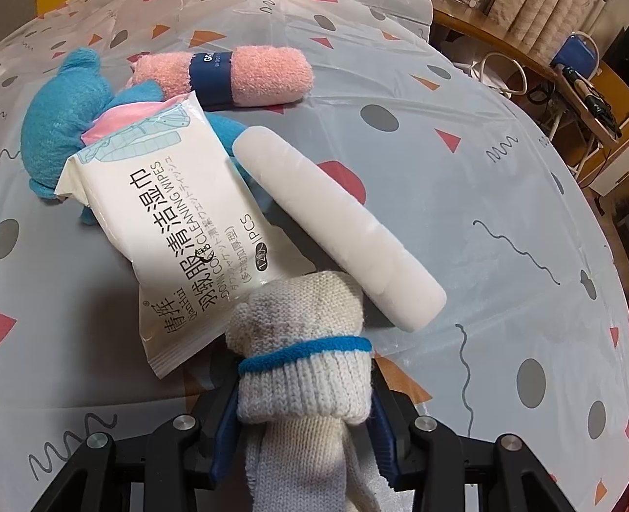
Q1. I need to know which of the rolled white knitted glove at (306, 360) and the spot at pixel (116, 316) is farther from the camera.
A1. spot at pixel (116, 316)

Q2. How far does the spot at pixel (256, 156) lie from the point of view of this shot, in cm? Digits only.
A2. 11.0

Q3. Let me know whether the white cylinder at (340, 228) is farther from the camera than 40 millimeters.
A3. yes

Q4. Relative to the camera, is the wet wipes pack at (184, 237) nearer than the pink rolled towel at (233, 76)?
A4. yes

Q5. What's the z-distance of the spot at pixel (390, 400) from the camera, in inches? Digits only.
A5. 3.4

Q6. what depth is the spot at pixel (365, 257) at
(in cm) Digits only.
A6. 10.3

